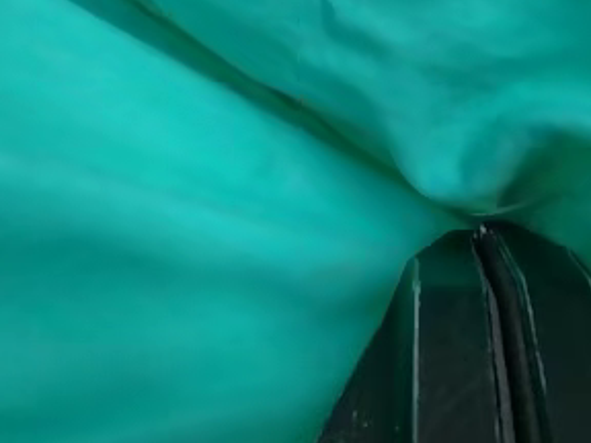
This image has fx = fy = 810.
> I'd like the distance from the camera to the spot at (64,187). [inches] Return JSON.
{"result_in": 3.5}
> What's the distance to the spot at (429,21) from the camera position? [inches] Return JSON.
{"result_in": 3.3}
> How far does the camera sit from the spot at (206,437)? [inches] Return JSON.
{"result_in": 3.3}
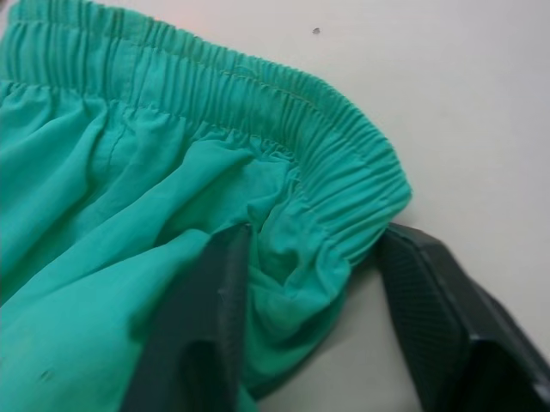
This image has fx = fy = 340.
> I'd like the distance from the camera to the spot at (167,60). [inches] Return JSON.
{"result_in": 3.9}
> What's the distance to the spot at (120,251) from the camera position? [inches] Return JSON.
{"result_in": 3.4}
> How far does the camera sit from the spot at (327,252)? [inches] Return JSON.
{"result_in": 3.2}
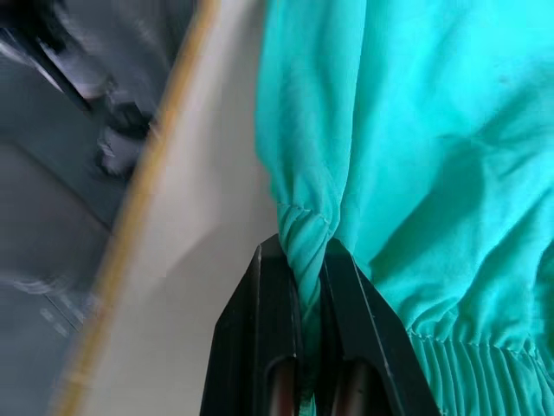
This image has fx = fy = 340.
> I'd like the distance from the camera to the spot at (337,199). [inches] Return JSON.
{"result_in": 3.3}
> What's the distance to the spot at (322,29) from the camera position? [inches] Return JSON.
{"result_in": 3.9}
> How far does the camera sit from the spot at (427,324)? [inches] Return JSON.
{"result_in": 4.0}
